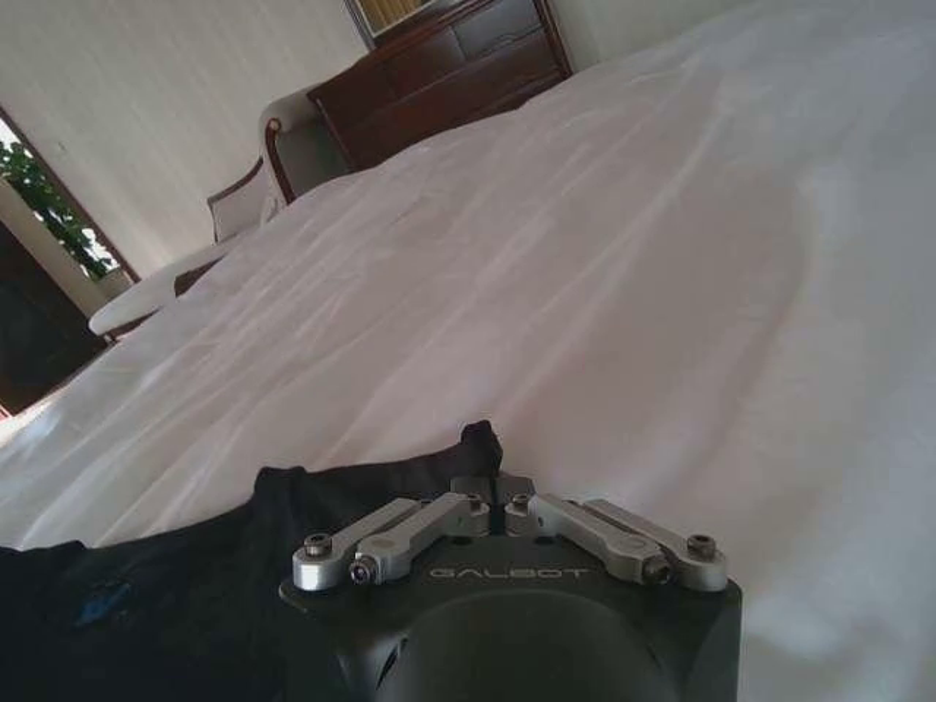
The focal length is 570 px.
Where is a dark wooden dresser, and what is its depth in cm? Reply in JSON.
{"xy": [470, 59], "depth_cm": 250.9}
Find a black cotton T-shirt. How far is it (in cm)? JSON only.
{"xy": [161, 617], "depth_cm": 27.6}
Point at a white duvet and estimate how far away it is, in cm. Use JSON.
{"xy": [664, 269], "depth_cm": 33.5}
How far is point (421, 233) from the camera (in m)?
0.634
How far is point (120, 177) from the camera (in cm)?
367.8
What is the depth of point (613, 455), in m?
0.243
